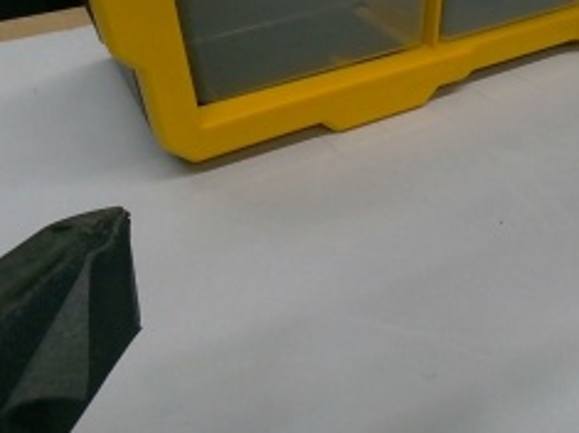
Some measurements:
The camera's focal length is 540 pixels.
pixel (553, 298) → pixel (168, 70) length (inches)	6
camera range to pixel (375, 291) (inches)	7
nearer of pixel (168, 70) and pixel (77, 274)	pixel (77, 274)
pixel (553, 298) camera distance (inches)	6
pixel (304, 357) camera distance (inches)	6
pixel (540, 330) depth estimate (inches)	6
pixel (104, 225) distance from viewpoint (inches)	3
